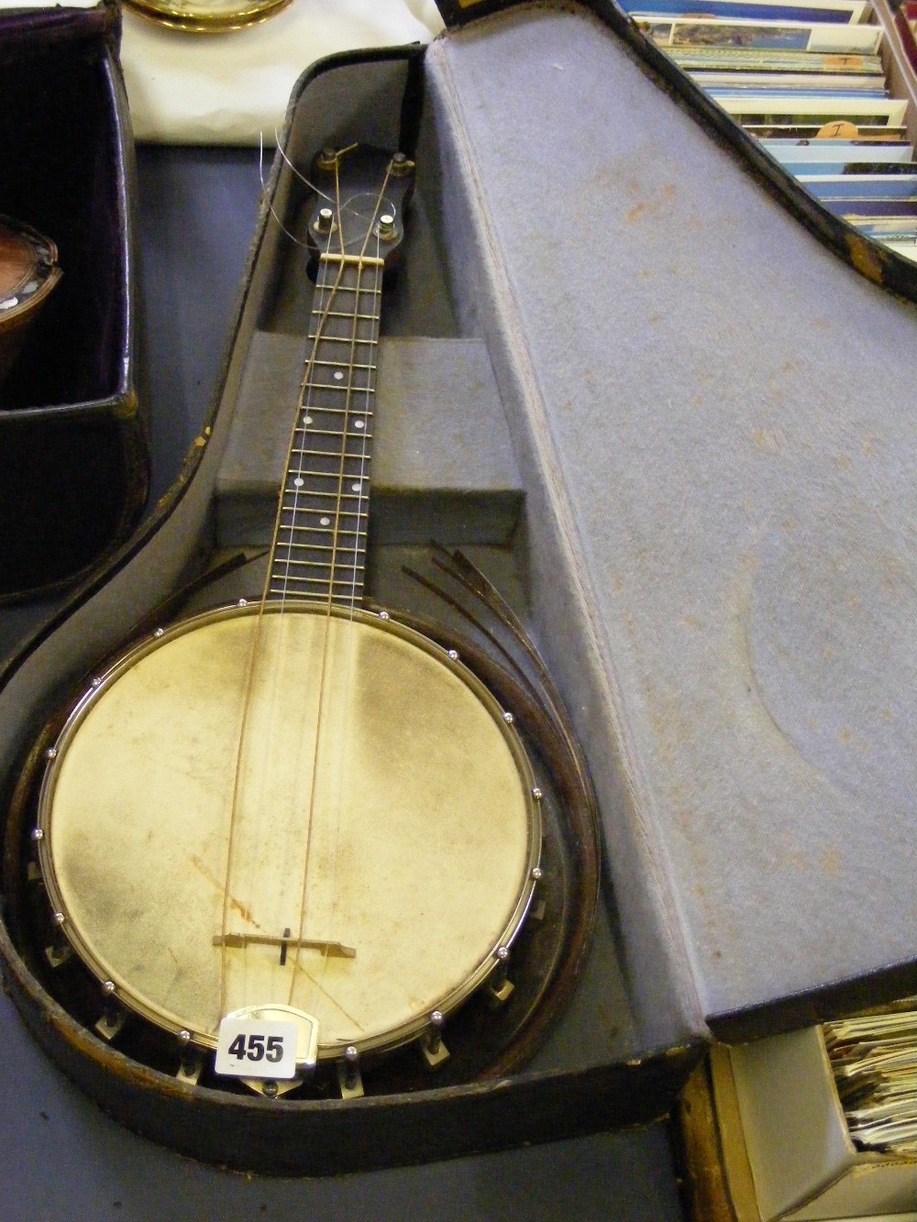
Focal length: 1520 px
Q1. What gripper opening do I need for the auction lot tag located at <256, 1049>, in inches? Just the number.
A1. 1.3

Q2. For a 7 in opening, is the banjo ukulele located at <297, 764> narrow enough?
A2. No

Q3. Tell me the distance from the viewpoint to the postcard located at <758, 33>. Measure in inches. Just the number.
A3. 34.7

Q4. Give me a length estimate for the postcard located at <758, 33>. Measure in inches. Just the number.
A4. 5.5

